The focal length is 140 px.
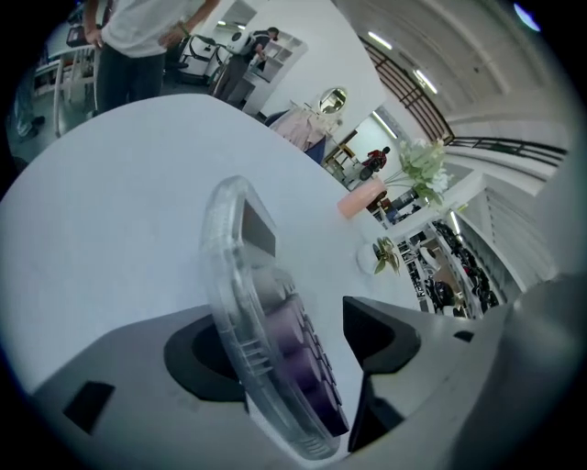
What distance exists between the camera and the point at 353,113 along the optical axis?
1974 millimetres

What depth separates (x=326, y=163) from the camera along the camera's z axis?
2.898m

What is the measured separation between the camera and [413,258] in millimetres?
2141

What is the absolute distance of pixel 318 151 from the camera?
0.837 m

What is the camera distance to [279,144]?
1.146ft

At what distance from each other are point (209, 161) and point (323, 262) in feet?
0.750

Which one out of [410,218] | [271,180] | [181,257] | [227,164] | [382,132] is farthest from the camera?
[382,132]

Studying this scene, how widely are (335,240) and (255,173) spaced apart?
194 millimetres

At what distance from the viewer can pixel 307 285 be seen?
0.172m

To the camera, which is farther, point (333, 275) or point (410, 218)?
point (410, 218)

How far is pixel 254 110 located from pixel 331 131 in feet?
5.883

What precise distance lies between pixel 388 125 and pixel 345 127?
1935mm

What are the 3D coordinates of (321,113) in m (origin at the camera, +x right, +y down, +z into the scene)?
(0.500, -2.302, 2.132)

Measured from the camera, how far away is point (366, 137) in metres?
3.127

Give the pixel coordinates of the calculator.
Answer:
(266, 320)

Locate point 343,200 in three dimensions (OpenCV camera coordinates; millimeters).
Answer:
(129, -88, 353)

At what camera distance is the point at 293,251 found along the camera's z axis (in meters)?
0.187

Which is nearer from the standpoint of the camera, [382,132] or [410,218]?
[410,218]
